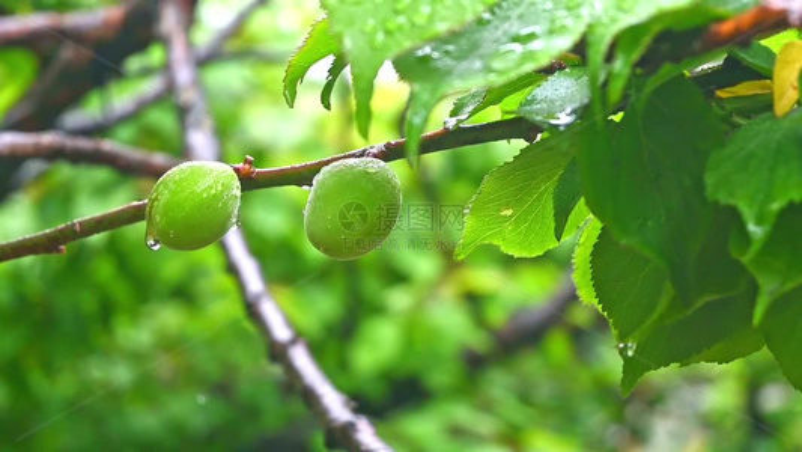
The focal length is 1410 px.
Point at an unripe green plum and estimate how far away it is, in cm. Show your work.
Pixel: (352, 207)
Edge pixels: (321, 250), (384, 163)
Size in pixels = √((384 − 321)² + (250 − 163)²) = 107 px
Physical size ≈ 3.3 cm
Depth = focal length × physical size / size in pixels = 1410 × 3.3 / 107 = 43.5 cm
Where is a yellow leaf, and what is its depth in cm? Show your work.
Pixel: (745, 89)
Edge pixels: (716, 94), (771, 85)
Size in pixels = √((771 − 716)² + (94 − 85)²) = 56 px
Physical size ≈ 1.6 cm
Depth = focal length × physical size / size in pixels = 1410 × 1.6 / 56 = 40.3 cm
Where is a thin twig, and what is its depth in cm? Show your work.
Pixel: (397, 151)
Edge pixels: (244, 181), (539, 127)
Size in pixels = √((539 − 244)² + (181 − 127)²) = 300 px
Physical size ≈ 9.0 cm
Depth = focal length × physical size / size in pixels = 1410 × 9.0 / 300 = 42.3 cm
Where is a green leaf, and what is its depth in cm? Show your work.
Pixel: (655, 177)
Edge pixels: (653, 91), (682, 299)
Size in pixels = √((682 − 653)² + (299 − 91)²) = 210 px
Physical size ≈ 5.8 cm
Depth = focal length × physical size / size in pixels = 1410 × 5.8 / 210 = 38.9 cm
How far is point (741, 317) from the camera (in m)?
0.43
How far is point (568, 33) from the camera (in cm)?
34.6
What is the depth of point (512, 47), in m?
0.35
